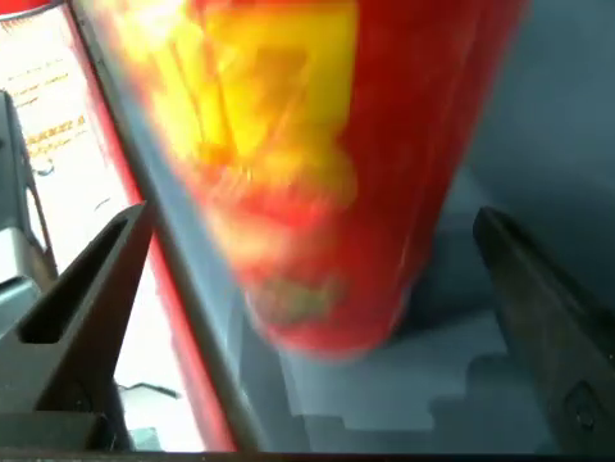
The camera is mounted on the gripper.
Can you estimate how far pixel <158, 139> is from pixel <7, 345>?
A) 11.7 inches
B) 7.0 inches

B

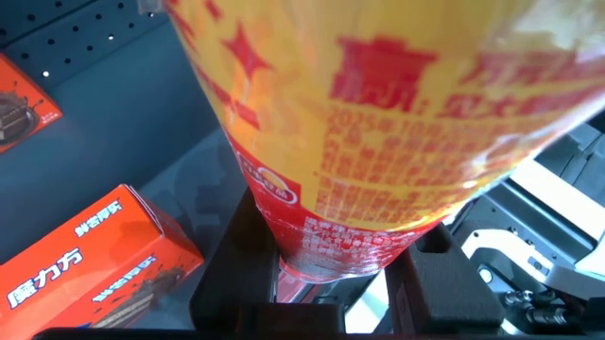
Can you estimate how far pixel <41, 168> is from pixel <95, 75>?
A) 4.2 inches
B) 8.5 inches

A

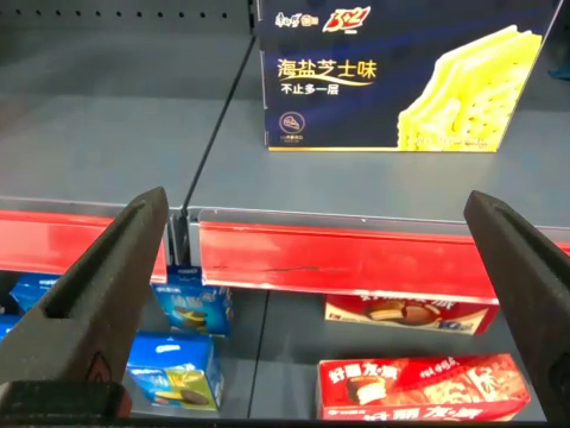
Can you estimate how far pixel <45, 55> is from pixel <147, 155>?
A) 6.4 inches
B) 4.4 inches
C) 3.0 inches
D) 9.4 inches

D

